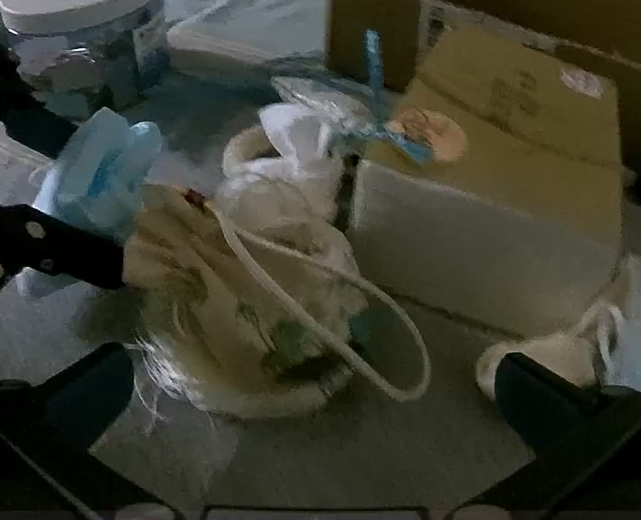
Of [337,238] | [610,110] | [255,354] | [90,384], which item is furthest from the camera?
[610,110]

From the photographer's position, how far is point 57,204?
189 mm

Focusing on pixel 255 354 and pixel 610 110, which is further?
pixel 610 110

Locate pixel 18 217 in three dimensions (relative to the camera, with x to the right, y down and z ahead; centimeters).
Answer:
(-9.6, -1.2, 16.4)

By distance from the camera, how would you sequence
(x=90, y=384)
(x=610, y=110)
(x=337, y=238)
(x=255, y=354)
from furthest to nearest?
(x=610, y=110) > (x=337, y=238) > (x=255, y=354) > (x=90, y=384)

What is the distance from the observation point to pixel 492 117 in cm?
21.1

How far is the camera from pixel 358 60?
32.5cm

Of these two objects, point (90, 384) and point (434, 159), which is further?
point (434, 159)

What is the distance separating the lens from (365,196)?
0.651 feet

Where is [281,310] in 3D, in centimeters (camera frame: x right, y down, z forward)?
(-1.2, 1.6, 18.1)

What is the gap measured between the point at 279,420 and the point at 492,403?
75mm

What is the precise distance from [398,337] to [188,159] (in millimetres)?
141

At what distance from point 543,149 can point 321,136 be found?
0.089m

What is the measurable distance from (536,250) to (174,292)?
0.123 m

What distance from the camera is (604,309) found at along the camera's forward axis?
183 mm

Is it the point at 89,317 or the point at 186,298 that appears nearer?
the point at 186,298

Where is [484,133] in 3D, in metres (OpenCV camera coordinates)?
(0.061, -0.047, 0.204)

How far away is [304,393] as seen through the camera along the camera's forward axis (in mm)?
184

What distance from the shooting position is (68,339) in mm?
205

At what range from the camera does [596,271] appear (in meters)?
0.179

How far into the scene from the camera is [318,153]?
230 mm

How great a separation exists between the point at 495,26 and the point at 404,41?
0.054m

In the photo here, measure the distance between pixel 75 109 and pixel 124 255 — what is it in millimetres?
162
